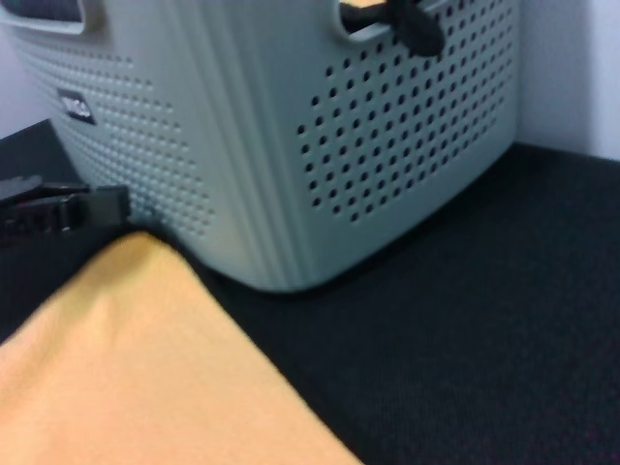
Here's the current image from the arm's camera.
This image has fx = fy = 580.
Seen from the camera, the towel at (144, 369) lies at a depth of 28.6 centimetres.
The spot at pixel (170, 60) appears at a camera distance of 25.0 centimetres.
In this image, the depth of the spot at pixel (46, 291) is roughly 35.7 centimetres.
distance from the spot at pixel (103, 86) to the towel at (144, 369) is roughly 14.8 centimetres
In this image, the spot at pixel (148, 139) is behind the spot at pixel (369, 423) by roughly 6.3 centimetres.
